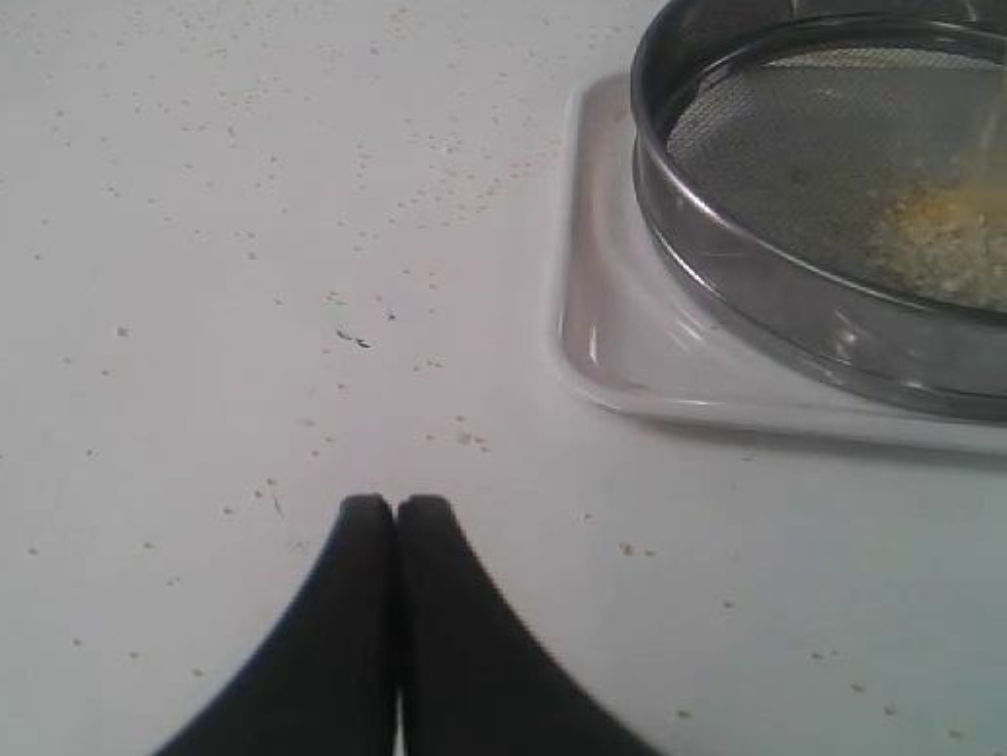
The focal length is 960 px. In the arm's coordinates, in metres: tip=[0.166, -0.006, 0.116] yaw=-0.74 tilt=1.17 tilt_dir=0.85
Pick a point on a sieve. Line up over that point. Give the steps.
Sieve: pixel (814, 84)
Going straight down, the gripper lands: below the image
Gap right in the image: about 0.174 m
Gap up in the image: about 0.289 m
Image right, in the arm's axes = (cos(yaw), sin(yaw)) = (cos(-0.74), sin(-0.74)) = (0.738, -0.674)
Image up, in the arm's axes = (-sin(yaw), cos(yaw)) = (0.674, 0.738)
Move = gap right * image right + gap up * image up = 0.174 * (0.738, -0.674) + 0.289 * (0.674, 0.738) = (0.323, 0.096) m
New position = tip + move = (0.166, -0.006) + (0.323, 0.096) = (0.489, 0.090) m
Distance to move = sqrt(0.323^2 + 0.096^2) = 0.337 m
Lined up already (within 0.02 m)? 0.337 >= 0.02, so no
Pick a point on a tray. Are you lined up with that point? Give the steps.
Tray: pixel (641, 352)
Going straight down, the gripper lands: below the image
Gap right in the image: about 0.079 m
Gap up in the image: about 0.154 m
Image right, in the arm's axes = (cos(yaw), sin(yaw)) = (cos(-0.74), sin(-0.74)) = (0.738, -0.674)
Image up, in the arm's axes = (-sin(yaw), cos(yaw)) = (0.674, 0.738)
Move = gap right * image right + gap up * image up = 0.079 * (0.738, -0.674) + 0.154 * (0.674, 0.738) = (0.162, 0.060) m
New position = tip + move = (0.166, -0.006) + (0.162, 0.060) = (0.328, 0.054) m
Distance to move = sqrt(0.162^2 + 0.060^2) = 0.173 m
Lined up (within 0.02 m)? 0.173 >= 0.02, so no
